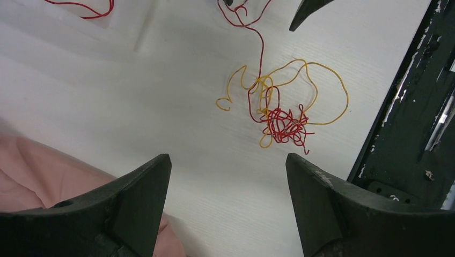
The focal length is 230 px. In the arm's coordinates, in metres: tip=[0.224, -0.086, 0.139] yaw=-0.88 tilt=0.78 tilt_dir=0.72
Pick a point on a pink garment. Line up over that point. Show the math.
Pink garment: at (44, 178)
Where the gripper would land: (232, 133)
Offset right in the image ≈ -0.212 m
Offset up in the image ≈ -0.046 m
Image right, in the arm's axes = (cos(yaw), sin(yaw)) = (cos(-0.88), sin(-0.88)) = (0.637, -0.771)
Image up, in the arm's axes = (-sin(yaw), cos(yaw)) = (0.771, 0.637)
Move = offset right × image right + offset up × image up = -0.212 × (0.637, -0.771) + (-0.046) × (0.771, 0.637) = (-0.171, 0.134) m
Target = tip + move = (0.224, -0.086) + (-0.171, 0.134) = (0.053, 0.048) m
Length of the move = √((-0.171)² + 0.134²) = 0.217 m
Lined up to begin with (within 0.02 m)? 0.217 ≥ 0.02, so no
